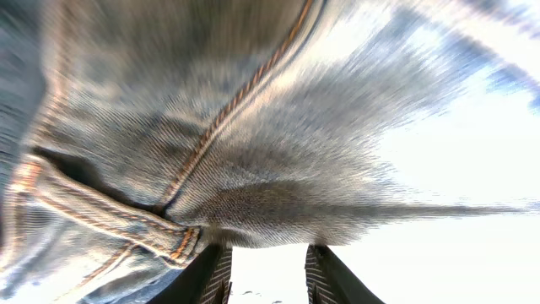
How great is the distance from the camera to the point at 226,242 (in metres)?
0.090

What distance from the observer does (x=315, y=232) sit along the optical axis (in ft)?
0.303

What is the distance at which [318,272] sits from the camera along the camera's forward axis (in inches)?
2.98
